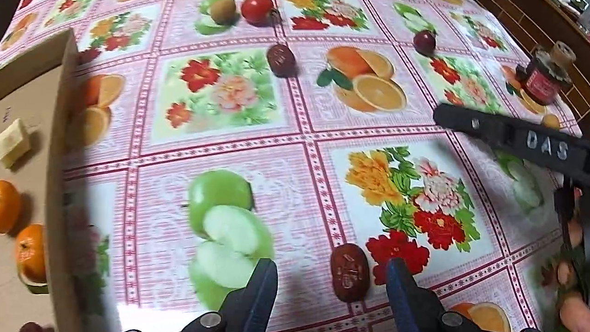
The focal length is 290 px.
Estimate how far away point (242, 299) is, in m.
0.09
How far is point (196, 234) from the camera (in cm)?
14.6
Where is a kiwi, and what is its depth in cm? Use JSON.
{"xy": [221, 10], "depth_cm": 22.3}
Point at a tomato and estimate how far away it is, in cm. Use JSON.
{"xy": [258, 9], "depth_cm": 22.5}
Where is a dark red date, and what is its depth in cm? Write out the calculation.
Position in the image: (350, 273)
Endpoints: (347, 242), (353, 302)
Size in the image = √((353 - 347)² + (302 - 242)²) = 60 px
True size ≈ 3.1 cm
Distance from the camera = focal length · true size / size in the image = 290 · 3.1 / 60 = 15.0 cm
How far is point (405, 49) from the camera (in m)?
0.27
